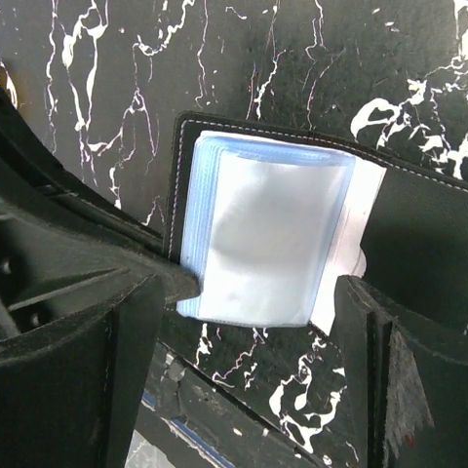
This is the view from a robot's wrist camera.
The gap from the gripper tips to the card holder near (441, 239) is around 80 millimeters.
